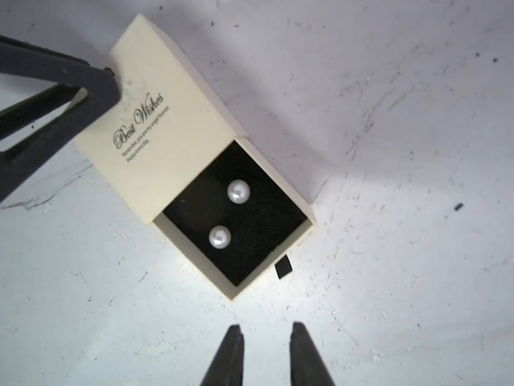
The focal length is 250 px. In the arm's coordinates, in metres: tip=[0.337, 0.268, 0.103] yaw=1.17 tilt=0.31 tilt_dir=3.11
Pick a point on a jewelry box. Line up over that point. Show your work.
Jewelry box: pixel (154, 135)
Going straight down, the gripper lands at: (277, 264)
Offset right in the picture: about -0.072 m
Offset up in the picture: about 0.074 m
Picture right, in the arm's axes = (cos(yaw), sin(yaw)) = (cos(1.17), sin(1.17)) = (0.390, 0.921)
Picture up, in the arm's axes = (-sin(yaw), cos(yaw)) = (-0.921, 0.390)
Move = offset right * picture right + offset up * picture up = -0.072 * (0.390, 0.921) + 0.074 * (-0.921, 0.390) = (-0.096, -0.037) m
New position = tip + move = (0.337, 0.268) + (-0.096, -0.037) = (0.241, 0.231) m
Length of the move = sqrt((-0.096)^2 + (-0.037)^2) = 0.103 m
Lined up before the move (within 0.02 m)? 0.103 >= 0.02, so no
